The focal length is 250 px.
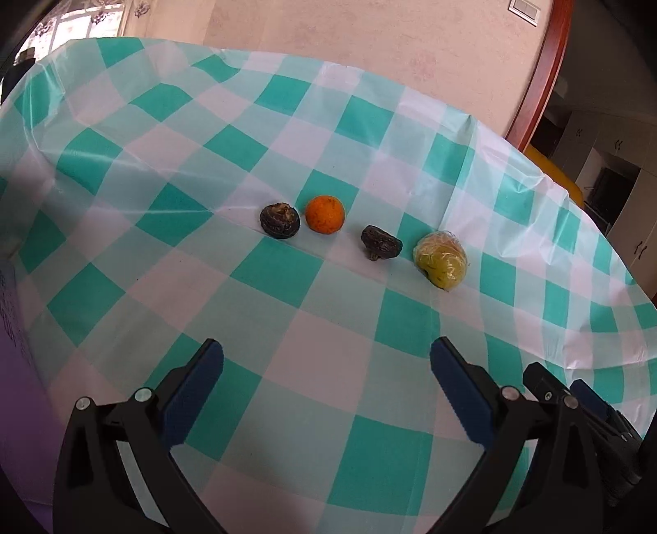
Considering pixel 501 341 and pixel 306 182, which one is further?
pixel 306 182

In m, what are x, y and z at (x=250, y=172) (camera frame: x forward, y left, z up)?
(0.233, 0.077, 0.099)

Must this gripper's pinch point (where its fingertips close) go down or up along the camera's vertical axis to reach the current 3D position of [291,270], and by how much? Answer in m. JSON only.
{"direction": "up", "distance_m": 0.034}

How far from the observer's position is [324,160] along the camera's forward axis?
27.5 cm

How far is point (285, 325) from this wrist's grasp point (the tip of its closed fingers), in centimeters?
4.4

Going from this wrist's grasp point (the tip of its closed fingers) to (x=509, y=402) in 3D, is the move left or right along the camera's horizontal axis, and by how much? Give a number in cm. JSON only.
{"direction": "right", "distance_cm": 5.8}

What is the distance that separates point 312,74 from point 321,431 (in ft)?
1.23

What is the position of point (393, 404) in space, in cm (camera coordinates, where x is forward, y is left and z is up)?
(14.1, -4.2, -8.5)

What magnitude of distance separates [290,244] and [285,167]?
0.10 m

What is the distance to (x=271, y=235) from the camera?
22.5cm

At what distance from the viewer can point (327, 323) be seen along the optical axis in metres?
0.17

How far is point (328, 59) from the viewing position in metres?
0.54

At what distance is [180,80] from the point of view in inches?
8.02

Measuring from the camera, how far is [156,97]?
182mm

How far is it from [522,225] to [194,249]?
378 millimetres

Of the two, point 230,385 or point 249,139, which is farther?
point 249,139

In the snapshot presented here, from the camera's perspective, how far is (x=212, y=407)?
0.11 meters

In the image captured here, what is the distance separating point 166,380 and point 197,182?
0.618 feet

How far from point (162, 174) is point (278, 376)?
0.19 meters

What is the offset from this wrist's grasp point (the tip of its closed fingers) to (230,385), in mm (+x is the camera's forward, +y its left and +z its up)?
(-7, 54, -30)

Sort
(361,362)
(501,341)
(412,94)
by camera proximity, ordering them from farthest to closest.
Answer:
(412,94) → (501,341) → (361,362)

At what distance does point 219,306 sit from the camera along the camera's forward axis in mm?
159

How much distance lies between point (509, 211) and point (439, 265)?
0.15 meters

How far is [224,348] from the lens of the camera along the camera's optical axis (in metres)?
0.14

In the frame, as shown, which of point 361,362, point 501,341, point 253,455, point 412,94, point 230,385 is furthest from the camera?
point 412,94

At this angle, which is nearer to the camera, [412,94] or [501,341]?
[501,341]

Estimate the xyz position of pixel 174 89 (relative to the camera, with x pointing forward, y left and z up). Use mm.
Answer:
(197, 178, 211)
